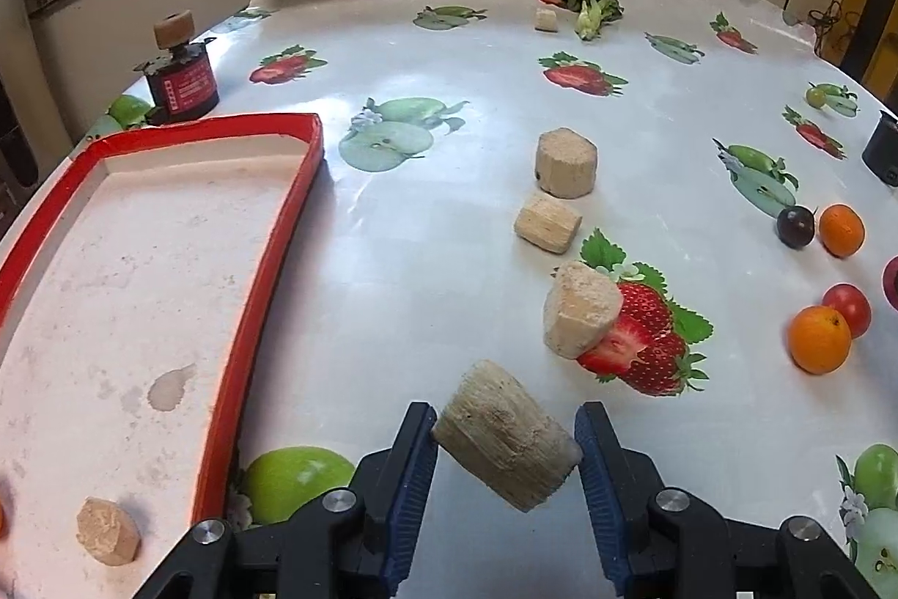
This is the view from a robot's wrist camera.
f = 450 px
- If a line-scan sensor read this frame column by column starting from the right edge, which would it capture first, the tan cork-like block at x=503, y=456 or the dark jar?
- the tan cork-like block
- Packing a shelf left to right in the order shown in the photo, does the orange at x=819, y=340 go in after or before the dark jar?
- after
- If a text caption were centered exactly between the orange at x=819, y=340 and the tan cork-like block at x=503, y=456, on which side of the caption would the orange at x=819, y=340 be: right or left?
- right
- If you moved straight from the lens to each object at the same pace, which trip, to the tan cork-like block at x=503, y=456 or the orange at x=819, y=340, would be quicker?
- the tan cork-like block
